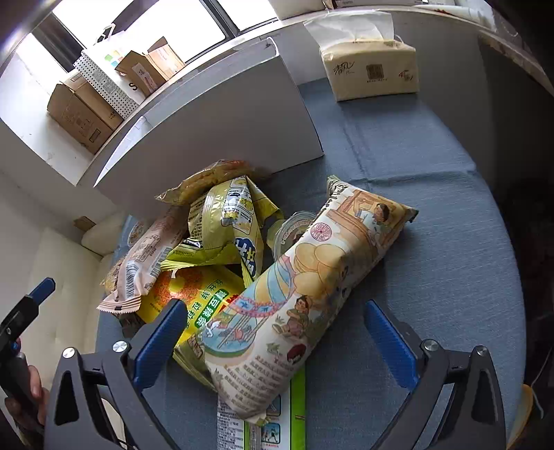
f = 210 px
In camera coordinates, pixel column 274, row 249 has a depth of 0.143 metres.
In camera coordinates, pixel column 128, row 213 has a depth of 0.269 metres.
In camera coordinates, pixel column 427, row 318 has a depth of 0.110 metres.
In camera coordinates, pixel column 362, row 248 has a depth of 0.112 metres.
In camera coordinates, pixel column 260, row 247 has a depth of 0.159 metres.
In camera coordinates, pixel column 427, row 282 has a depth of 0.120 metres.
